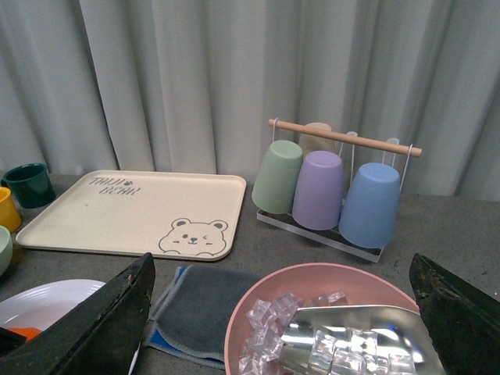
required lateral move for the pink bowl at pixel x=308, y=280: right
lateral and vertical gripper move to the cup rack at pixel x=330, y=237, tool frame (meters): right: 0.127, down: 0.261
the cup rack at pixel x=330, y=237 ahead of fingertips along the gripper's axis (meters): 0.340
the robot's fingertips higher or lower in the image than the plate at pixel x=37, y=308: higher
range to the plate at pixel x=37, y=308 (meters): 0.404
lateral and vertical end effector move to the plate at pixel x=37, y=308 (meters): left: 0.288, down: 0.265
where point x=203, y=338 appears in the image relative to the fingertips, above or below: below
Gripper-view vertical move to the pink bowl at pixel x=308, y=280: down
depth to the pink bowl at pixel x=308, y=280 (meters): 0.359
